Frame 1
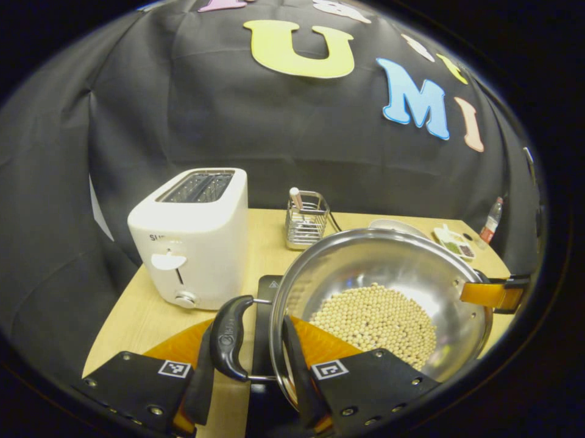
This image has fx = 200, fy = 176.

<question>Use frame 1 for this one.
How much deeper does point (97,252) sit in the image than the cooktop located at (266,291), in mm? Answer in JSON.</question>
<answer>{"answer_mm": 110}</answer>
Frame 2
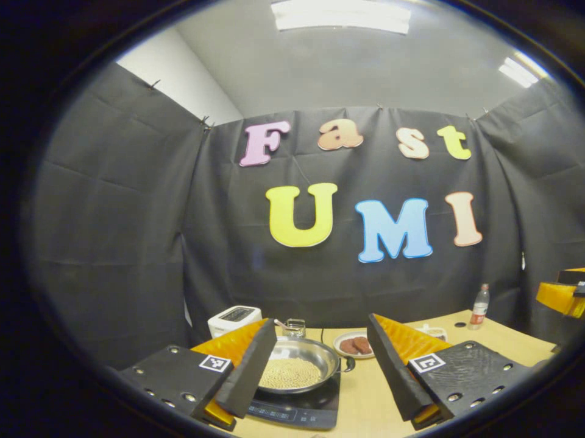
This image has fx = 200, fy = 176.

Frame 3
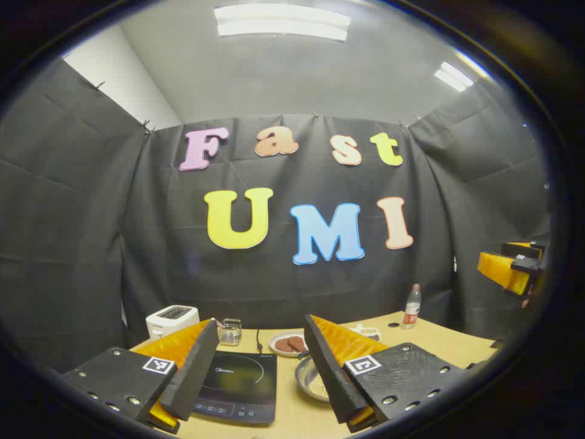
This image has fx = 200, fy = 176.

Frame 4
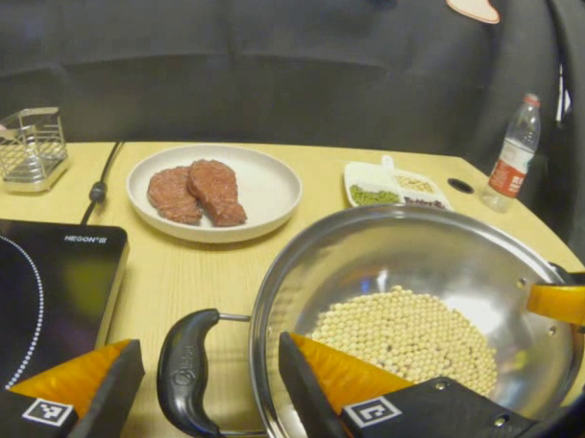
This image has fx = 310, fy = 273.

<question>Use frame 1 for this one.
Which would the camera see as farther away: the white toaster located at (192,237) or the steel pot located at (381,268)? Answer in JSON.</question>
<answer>{"answer": "steel pot"}</answer>
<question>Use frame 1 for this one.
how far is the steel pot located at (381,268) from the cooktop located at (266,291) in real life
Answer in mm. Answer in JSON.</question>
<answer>{"answer_mm": 175}</answer>
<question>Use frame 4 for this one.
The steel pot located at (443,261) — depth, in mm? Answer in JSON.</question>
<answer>{"answer_mm": 283}</answer>
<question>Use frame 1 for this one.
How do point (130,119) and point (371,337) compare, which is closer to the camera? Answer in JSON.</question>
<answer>{"answer": "point (371,337)"}</answer>
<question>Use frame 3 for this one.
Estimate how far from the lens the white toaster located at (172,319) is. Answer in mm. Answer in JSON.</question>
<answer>{"answer_mm": 493}</answer>
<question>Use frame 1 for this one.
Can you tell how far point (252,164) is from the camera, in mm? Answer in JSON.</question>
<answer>{"answer_mm": 522}</answer>
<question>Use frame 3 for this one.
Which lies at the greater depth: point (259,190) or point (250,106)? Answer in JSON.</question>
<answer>{"answer": "point (250,106)"}</answer>
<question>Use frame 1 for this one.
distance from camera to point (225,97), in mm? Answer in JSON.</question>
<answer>{"answer_mm": 402}</answer>
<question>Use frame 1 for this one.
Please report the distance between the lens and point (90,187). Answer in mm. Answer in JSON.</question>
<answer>{"answer_mm": 369}</answer>
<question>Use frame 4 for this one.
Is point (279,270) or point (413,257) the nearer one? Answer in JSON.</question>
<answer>{"answer": "point (279,270)"}</answer>
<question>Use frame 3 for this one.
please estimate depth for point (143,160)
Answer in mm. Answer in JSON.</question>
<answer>{"answer_mm": 936}</answer>
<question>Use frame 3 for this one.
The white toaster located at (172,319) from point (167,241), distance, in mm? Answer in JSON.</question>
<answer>{"answer_mm": 511}</answer>
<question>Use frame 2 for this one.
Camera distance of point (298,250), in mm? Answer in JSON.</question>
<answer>{"answer_mm": 909}</answer>
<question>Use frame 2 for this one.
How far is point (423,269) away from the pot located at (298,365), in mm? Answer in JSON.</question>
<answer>{"answer_mm": 736}</answer>
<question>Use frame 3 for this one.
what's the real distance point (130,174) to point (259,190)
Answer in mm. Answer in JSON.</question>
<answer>{"answer_mm": 851}</answer>
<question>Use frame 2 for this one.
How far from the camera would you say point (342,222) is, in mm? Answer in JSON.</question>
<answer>{"answer_mm": 891}</answer>
